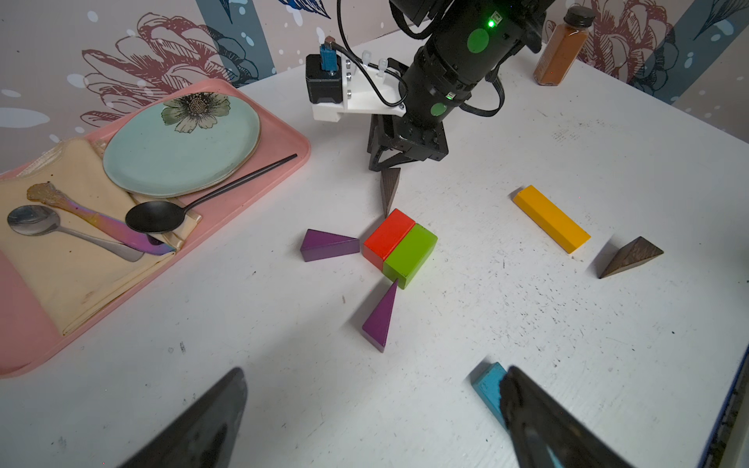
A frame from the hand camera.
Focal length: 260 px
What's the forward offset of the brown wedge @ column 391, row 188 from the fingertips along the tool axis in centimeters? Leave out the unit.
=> 25.2
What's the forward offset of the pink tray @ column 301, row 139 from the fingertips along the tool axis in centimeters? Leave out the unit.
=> 34.7
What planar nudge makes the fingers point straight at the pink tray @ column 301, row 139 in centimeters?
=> left by 10.7 and up by 2.2
